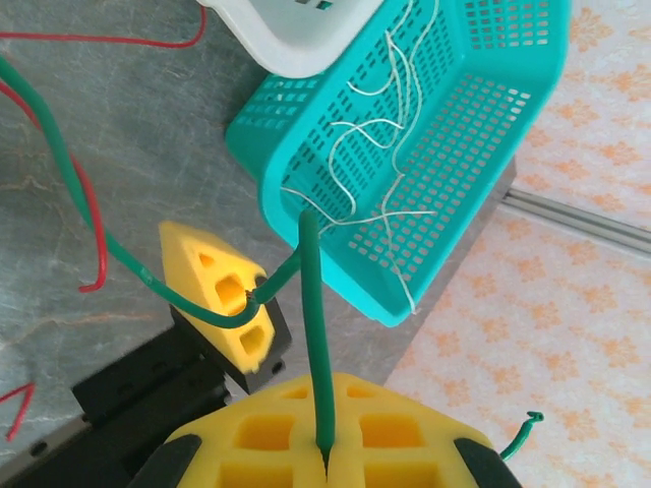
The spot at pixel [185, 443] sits 0.062 meters from the camera.
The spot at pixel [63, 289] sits 0.257 meters from the camera.
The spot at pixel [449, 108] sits 0.458 meters from the camera.
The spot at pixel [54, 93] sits 0.212 meters from the camera.
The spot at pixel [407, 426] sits 0.070 meters from the camera.
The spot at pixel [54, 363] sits 0.273 meters from the camera.
